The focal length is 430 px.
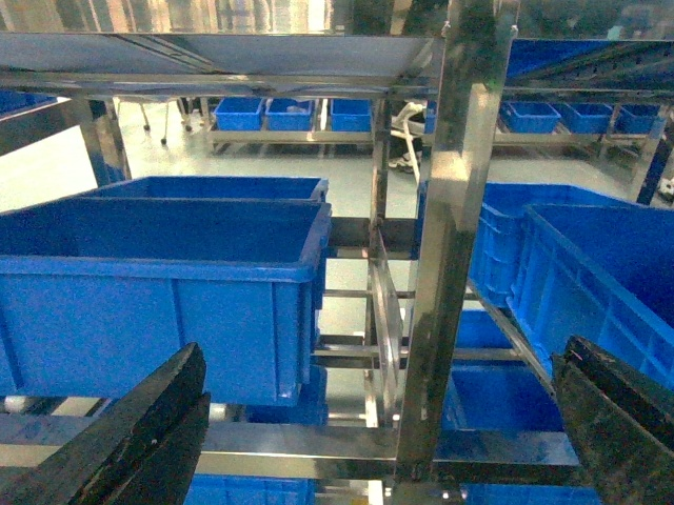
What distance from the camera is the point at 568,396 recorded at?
10.0 centimetres

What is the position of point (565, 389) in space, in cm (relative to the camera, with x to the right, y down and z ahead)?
(5.2, 3.1, 10.1)

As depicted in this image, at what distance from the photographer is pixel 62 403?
0.524 meters

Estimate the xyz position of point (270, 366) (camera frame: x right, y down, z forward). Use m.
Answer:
(-0.081, 0.110, 0.448)

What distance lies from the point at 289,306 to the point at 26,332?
28.6cm

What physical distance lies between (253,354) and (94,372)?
185mm

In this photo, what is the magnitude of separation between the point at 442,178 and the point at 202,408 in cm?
21.5

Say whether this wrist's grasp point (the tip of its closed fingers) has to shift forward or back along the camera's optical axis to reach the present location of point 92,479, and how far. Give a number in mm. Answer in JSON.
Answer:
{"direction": "back", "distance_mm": 37}

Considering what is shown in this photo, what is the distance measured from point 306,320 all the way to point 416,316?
0.520 feet

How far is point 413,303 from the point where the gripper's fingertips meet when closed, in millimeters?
241

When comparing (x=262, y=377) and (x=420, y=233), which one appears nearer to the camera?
(x=420, y=233)

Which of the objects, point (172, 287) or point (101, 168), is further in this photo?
point (101, 168)

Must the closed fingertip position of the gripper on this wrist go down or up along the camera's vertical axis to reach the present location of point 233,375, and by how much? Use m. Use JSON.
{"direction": "down", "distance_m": 0.098}

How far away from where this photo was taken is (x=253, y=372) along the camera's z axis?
45.2 centimetres

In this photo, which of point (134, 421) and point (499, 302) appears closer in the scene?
point (134, 421)

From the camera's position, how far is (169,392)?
8.1 cm

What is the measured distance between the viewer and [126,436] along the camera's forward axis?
0.070 m

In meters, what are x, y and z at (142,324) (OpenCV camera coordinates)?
(-0.210, 0.064, 0.437)

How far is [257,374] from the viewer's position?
0.452m

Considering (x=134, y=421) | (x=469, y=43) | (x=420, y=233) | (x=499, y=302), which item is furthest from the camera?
(x=499, y=302)

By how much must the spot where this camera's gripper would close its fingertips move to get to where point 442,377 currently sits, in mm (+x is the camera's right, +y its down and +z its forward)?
(73, 75, 261)

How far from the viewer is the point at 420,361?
353 millimetres

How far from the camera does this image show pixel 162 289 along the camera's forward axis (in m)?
0.418

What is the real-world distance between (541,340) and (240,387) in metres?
0.383

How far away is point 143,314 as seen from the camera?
1.416ft

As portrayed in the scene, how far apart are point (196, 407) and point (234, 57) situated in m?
0.353

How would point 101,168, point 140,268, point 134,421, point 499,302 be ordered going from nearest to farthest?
point 134,421, point 140,268, point 499,302, point 101,168
